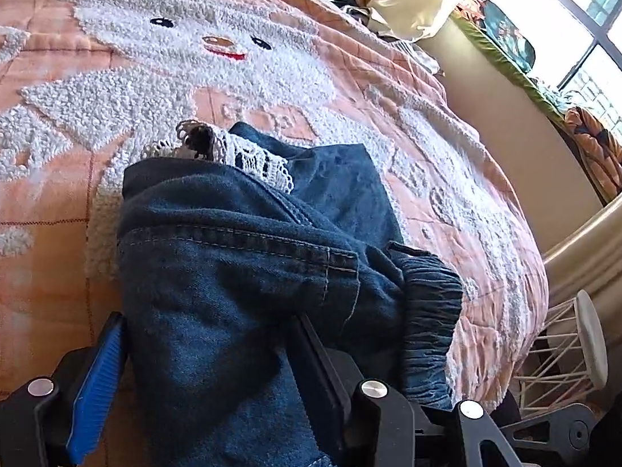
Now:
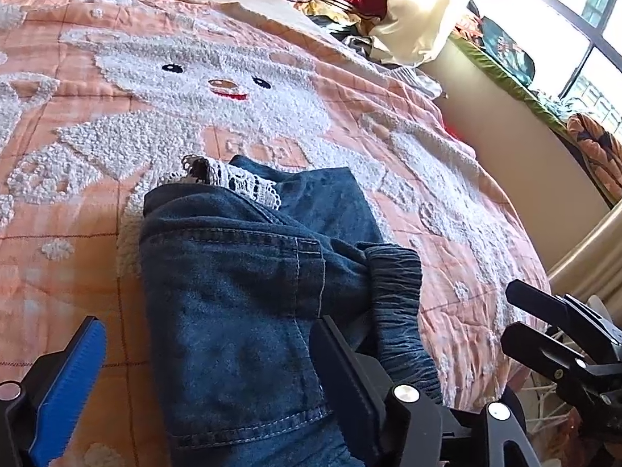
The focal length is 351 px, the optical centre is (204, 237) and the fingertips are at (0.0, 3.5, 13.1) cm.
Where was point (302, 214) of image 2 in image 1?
[314, 199]
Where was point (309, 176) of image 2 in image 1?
[323, 153]
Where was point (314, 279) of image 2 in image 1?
[342, 305]
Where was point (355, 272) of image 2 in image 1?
[390, 297]
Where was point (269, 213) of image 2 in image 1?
[291, 205]
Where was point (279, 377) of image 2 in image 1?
[299, 421]
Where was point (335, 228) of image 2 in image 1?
[351, 217]
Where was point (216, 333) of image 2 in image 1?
[222, 370]
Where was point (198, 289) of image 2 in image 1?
[198, 311]
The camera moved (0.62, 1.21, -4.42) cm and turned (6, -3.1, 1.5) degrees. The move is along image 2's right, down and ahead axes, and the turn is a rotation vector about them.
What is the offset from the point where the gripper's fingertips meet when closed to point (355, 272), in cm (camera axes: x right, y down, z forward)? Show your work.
Same point in image 1: (390, 297)
Lens distortion: too large to triangulate
Estimated depth ≈ 17.3 cm
Right of the camera ≈ 8.0 cm
Down from the camera ≈ 1.9 cm
From the fingertips = (right, down, depth) - fingertips = (8.0, 1.9, 17.3) - (0.0, 3.5, 13.1) = (8.0, -1.6, 4.2) cm
Between the fingers? no
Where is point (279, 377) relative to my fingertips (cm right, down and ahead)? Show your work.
Same point in image 1: (299, 421)
Lens distortion: too large to triangulate
Estimated depth ≈ 13.7 cm
Right of the camera ≈ 3.2 cm
Down from the camera ≈ 5.9 cm
From the fingertips = (right, down, depth) - fingertips = (3.2, 5.9, 13.7) - (0.0, 3.5, 13.1) = (3.2, 2.4, 0.6) cm
Between the fingers? no
